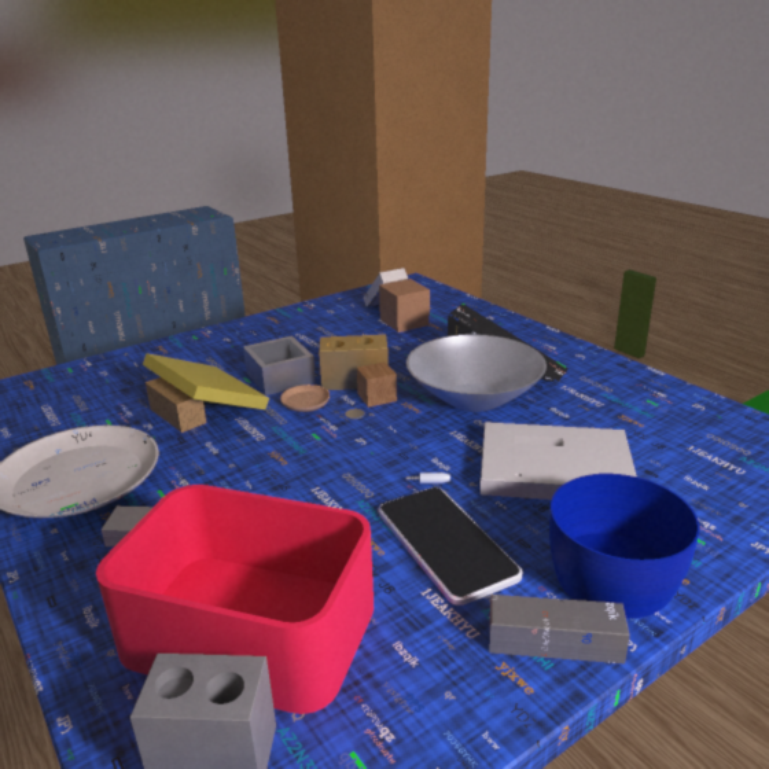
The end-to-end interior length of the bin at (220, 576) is 16 cm.
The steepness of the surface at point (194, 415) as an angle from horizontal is 90°.
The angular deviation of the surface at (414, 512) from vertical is 90°.
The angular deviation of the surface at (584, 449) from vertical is 90°.
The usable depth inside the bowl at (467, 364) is 5 cm.
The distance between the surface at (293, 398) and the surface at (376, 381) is 11 cm.
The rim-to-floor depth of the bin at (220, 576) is 7 cm.
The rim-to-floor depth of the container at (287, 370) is 3 cm.
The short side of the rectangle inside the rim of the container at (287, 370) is 5 cm.
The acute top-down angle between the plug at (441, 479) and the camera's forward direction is 88°.
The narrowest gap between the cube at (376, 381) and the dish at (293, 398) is 4 cm.
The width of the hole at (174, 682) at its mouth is 2 cm.
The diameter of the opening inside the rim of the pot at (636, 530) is 11 cm.
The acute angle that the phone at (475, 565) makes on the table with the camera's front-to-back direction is 26°.
